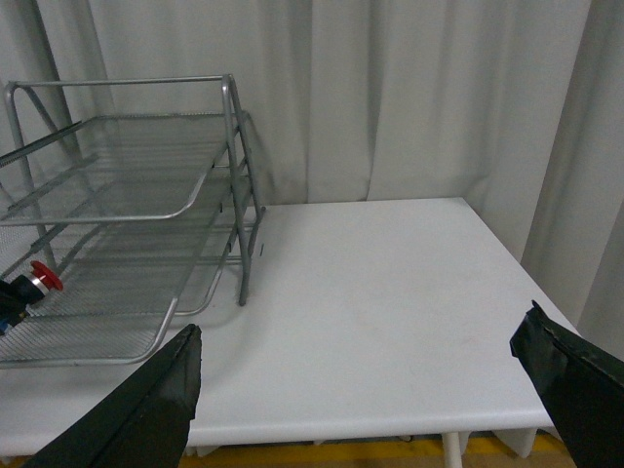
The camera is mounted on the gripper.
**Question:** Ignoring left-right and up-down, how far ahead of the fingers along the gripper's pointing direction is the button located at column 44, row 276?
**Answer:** 9.1 inches

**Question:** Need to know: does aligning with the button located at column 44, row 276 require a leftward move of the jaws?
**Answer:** Yes

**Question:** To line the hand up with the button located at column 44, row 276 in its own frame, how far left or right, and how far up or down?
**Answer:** Left: 10.7 inches; down: 6.0 inches

